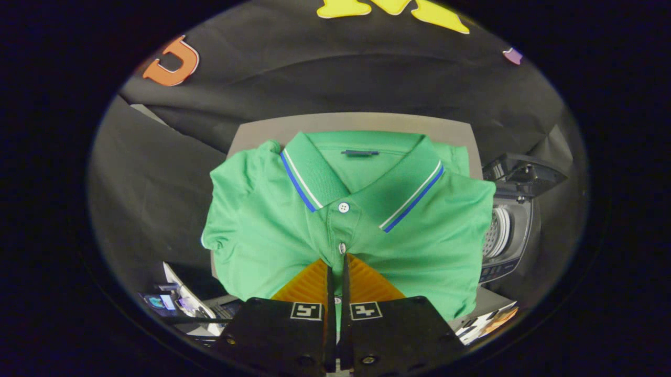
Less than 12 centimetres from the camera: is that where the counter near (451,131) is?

no

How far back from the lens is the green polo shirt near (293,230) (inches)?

approximately 6.2 inches

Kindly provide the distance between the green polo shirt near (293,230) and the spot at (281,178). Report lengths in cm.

approximately 6.4 centimetres

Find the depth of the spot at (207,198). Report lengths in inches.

approximately 29.5 inches

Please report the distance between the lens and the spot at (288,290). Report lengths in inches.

approximately 3.4 inches

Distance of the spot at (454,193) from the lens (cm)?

approximately 13.3 centimetres

